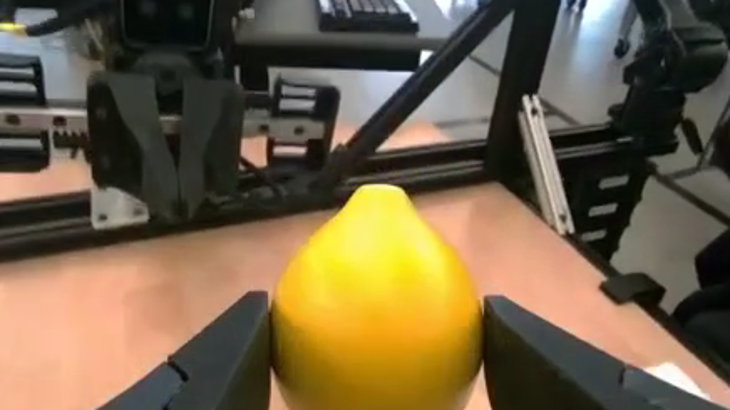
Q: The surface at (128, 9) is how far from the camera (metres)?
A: ~0.269 metres.
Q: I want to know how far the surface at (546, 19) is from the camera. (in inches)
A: ~21.9 inches.
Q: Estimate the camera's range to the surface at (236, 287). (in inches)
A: ~18.2 inches.
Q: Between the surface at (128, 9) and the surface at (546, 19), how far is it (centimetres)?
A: ~42.4 centimetres.
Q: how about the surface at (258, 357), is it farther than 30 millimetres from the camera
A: Yes.
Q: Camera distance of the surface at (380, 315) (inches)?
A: ~3.6 inches.
